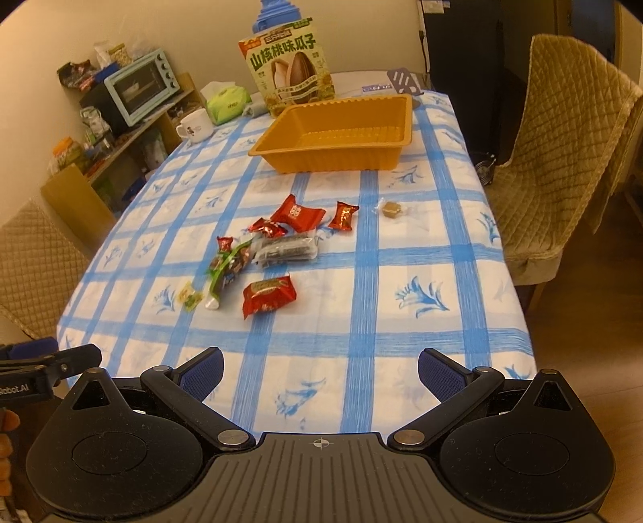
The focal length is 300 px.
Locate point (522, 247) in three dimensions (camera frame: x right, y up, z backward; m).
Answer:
(0.547, 0.083, -0.684)

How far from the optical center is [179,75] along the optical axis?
1260 millimetres

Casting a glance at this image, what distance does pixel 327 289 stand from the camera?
0.350 m

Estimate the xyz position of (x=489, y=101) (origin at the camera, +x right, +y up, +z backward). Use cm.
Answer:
(63.7, 66.7, -86.4)

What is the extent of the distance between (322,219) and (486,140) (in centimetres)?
100.8

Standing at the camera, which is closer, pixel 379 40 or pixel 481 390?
pixel 481 390

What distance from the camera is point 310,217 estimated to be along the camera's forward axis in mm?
409

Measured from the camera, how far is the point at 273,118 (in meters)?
0.733

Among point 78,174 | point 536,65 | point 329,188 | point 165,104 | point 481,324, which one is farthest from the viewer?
point 165,104

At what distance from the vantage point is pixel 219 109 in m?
0.791

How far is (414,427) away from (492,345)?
25.2cm

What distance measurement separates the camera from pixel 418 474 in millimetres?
45

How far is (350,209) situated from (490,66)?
94.2cm

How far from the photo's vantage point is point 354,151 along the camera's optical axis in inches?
17.19

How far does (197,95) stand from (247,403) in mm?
1710

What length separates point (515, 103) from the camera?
6.303 ft

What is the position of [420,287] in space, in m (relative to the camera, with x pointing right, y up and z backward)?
(0.110, -0.011, -0.322)

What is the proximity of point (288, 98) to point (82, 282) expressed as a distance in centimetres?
68.2

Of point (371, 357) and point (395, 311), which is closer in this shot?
point (371, 357)

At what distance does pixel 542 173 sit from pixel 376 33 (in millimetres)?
932

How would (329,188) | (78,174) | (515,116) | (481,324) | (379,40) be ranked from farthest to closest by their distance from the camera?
(515,116) → (379,40) → (78,174) → (329,188) → (481,324)

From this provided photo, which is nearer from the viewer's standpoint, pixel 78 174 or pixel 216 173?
pixel 216 173

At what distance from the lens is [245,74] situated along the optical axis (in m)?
1.271
